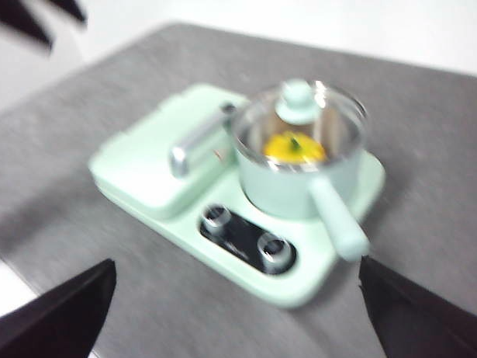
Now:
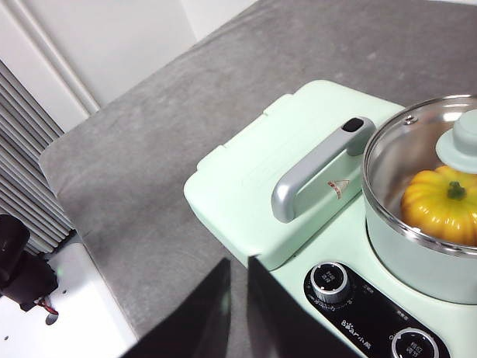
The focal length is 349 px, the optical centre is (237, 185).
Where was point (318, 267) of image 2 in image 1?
[207, 207]
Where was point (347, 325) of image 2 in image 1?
[230, 244]
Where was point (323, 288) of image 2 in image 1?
[211, 221]
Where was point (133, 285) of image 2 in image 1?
[39, 262]
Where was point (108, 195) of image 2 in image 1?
[5, 192]
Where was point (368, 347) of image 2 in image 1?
[246, 257]
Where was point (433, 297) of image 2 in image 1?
[285, 218]
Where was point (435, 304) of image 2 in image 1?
[287, 222]
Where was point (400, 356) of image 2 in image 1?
[264, 250]
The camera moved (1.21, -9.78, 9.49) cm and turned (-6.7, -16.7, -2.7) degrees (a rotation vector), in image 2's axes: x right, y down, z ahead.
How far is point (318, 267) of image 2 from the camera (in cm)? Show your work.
Match in image 1: (207, 207)
Lens distortion: small
With the camera's turn undone = (207, 207) rotated by (6.7, 16.7, 2.7) degrees = (310, 167)
Parallax in y = 167 − 267 = -100 px
Pixels from centre = 167 − 185 = -18 px
Depth = (focal length × move down − pixels from centre × move ahead) ÷ parallax = (349 × (-9.78) − (-18) × 9.49) ÷ (-100) = (-3413.22 − (-170.82)) ÷ (-100) = -3242.4 ÷ (-100) = 32.4 cm
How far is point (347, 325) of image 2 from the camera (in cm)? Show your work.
Match in image 1: (230, 244)
Lens distortion: small
With the camera's turn undone = (230, 244) rotated by (6.7, 16.7, 2.7) degrees = (332, 206)
Parallax in y = 206 − 325 = -119 px
Pixels from centre = 206 − 185 = 21 px
Depth = (focal length × move down − pixels from centre × move ahead) ÷ parallax = (349 × (-9.78) − 21 × 9.49) ÷ (-119) = (-3413.22 − 199.29) ÷ (-119) = -3612.51 ÷ (-119) = 30.4 cm
